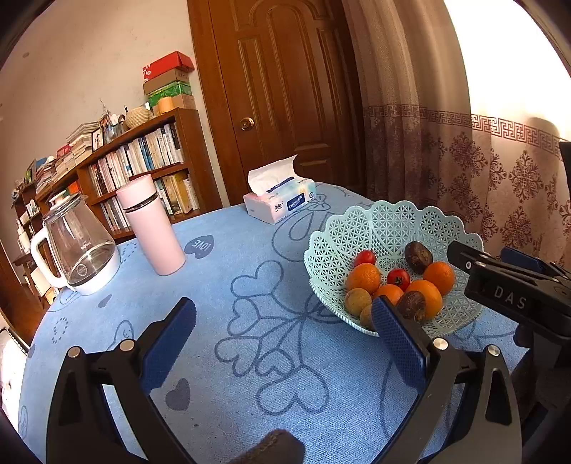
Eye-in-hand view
Width-wise, the tissue box comes in at 14.7 centimetres.
As for the bookshelf and the pale green lattice basket, the farther away is the bookshelf.
Between the wooden door at (278, 89) and the pink flask at (152, 225), the distance is 99.7 centimetres.
